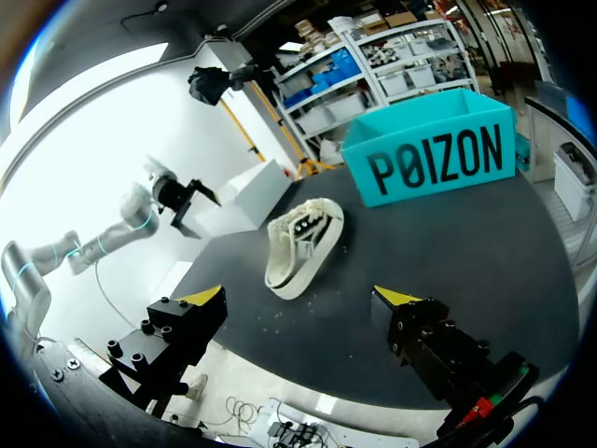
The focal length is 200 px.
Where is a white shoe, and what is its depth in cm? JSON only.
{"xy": [303, 235], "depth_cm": 37.8}
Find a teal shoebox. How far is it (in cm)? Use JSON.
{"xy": [446, 140], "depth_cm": 26.7}
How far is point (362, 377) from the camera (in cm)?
18.6
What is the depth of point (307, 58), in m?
1.67
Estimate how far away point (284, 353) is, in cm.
27.4
